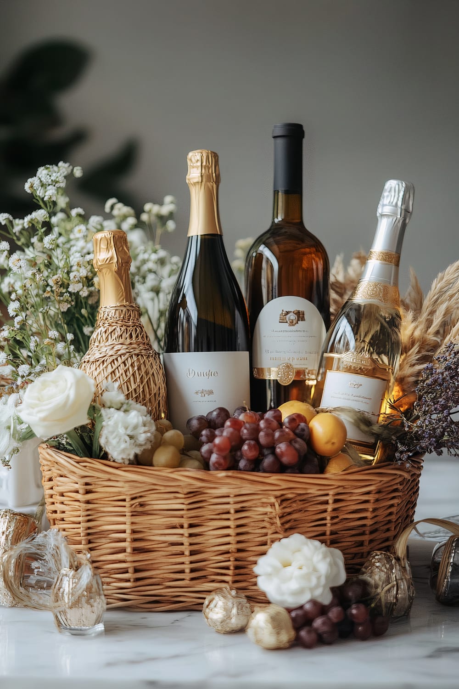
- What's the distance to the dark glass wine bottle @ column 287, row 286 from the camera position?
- 937 millimetres
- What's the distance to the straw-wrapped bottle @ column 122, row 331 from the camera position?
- 835 millimetres
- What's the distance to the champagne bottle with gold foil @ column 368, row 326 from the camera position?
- 900 millimetres
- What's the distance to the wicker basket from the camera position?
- 743 millimetres
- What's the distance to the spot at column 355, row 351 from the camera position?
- 892 millimetres
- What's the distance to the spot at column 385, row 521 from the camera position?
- 781 millimetres
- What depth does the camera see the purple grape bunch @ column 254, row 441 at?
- 745 millimetres
